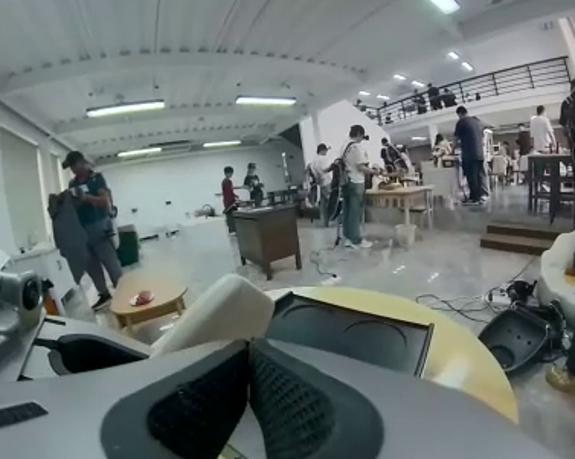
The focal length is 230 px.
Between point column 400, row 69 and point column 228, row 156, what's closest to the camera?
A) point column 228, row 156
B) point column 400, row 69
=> B
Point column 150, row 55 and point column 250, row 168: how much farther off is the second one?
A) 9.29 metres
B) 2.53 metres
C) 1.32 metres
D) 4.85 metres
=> B
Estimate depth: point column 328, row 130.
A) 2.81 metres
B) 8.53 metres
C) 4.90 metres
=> C
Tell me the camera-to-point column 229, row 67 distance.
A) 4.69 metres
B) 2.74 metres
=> B
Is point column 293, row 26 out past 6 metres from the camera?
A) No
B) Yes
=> A
